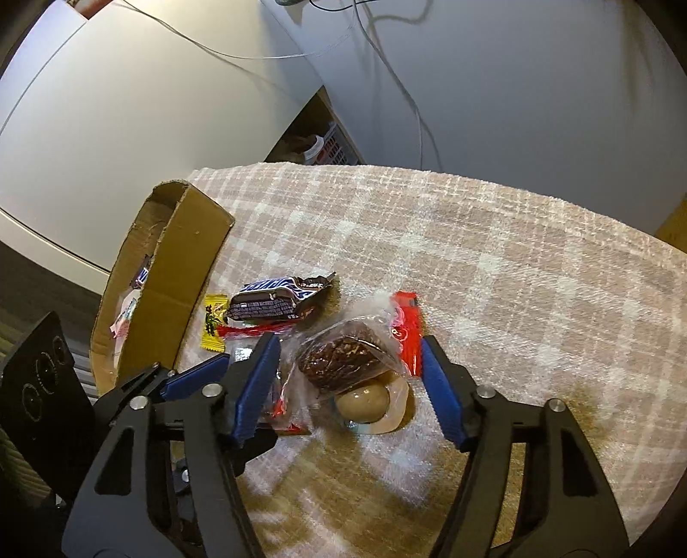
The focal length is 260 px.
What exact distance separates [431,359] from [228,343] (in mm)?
128

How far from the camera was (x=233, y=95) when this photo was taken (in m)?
0.404

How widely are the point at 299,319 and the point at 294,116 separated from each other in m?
0.563

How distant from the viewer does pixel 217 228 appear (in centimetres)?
23.4

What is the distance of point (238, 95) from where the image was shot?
412mm

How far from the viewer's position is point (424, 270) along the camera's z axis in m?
0.146

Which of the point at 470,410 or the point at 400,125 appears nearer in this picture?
the point at 470,410

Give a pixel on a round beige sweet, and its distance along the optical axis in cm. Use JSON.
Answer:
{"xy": [365, 401], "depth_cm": 11.8}

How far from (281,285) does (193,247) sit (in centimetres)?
11.7

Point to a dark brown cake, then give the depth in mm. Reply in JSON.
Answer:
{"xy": [344, 361], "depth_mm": 114}

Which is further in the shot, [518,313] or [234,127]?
[234,127]

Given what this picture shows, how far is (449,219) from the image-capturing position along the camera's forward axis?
150 millimetres

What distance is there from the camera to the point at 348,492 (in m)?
0.113

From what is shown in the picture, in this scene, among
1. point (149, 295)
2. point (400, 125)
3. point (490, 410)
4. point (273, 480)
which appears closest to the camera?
point (490, 410)

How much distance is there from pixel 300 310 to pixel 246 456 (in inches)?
3.43

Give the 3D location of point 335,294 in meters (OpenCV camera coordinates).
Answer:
(-0.006, 0.014, 0.166)

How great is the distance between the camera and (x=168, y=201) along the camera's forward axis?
0.991ft

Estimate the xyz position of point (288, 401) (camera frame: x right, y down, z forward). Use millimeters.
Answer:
(-30, 69, 126)

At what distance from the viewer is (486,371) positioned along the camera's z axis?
0.365 ft

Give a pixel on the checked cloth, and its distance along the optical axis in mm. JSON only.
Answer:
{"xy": [515, 275], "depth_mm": 120}
